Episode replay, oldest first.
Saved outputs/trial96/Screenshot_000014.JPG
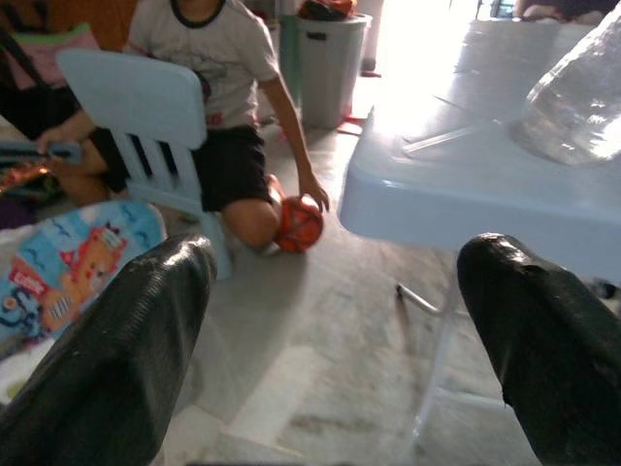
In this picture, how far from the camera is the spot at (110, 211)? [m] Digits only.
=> 0.856
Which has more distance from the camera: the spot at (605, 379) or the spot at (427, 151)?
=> spot at (427, 151)
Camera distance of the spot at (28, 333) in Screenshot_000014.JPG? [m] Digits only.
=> 0.816
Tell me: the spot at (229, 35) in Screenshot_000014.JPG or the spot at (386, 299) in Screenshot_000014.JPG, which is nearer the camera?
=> spot at (229, 35) in Screenshot_000014.JPG
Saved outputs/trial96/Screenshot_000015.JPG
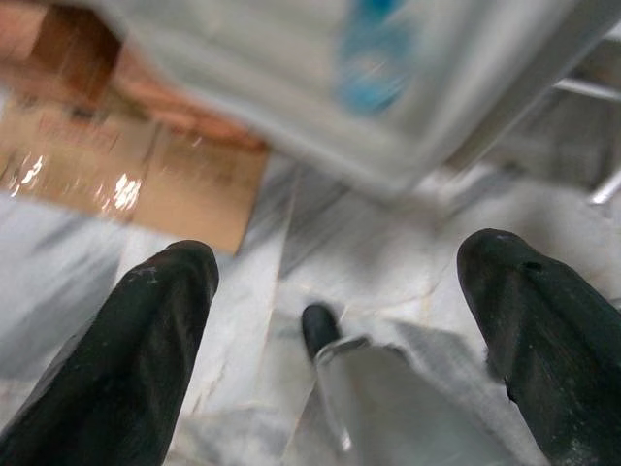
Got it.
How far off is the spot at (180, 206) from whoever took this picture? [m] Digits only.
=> 0.751
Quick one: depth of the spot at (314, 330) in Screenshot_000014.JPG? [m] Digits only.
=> 1.053
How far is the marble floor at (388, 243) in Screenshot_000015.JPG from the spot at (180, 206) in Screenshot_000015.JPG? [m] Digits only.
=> 0.393
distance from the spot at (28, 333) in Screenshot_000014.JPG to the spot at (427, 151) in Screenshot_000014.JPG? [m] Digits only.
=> 0.906
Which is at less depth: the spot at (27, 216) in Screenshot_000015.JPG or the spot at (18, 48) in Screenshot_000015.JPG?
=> spot at (18, 48) in Screenshot_000015.JPG
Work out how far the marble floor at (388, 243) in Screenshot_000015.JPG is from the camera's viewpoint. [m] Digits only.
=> 0.712
